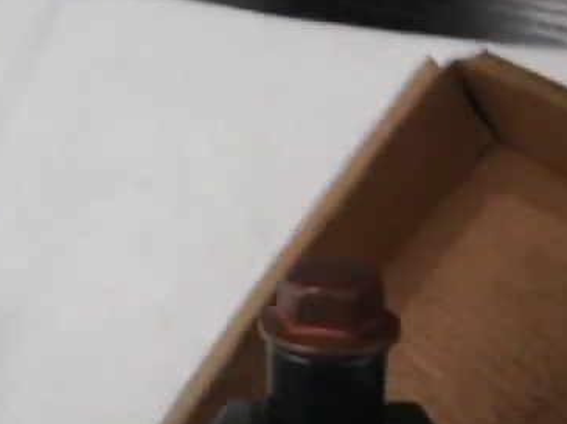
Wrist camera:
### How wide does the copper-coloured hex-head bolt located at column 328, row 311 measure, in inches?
~0.7 in.

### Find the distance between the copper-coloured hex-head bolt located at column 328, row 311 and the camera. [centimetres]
~10.1 cm.

